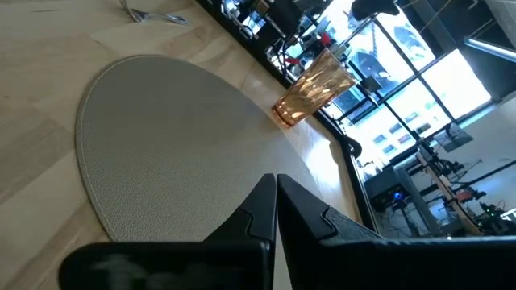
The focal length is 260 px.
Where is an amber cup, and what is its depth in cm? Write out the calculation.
Location: (314, 89)
Endpoints: (298, 79), (323, 105)
Size in pixels = √((323 - 298)² + (105 - 79)²) = 36 px
True size ≈ 7.0 cm
Depth = focal length · true size / size in pixels = 260 · 7.0 / 36 = 50.6 cm
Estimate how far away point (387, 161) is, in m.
4.321
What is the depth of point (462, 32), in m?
3.547
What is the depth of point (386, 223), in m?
3.407
